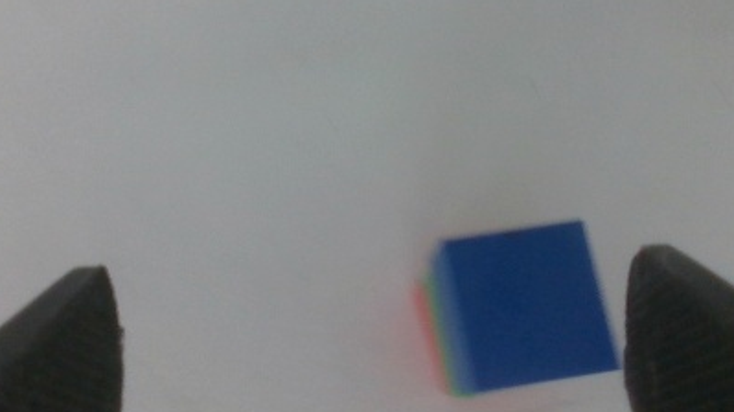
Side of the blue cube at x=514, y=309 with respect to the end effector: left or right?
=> Right
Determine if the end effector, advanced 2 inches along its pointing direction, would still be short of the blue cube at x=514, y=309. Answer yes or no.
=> Yes
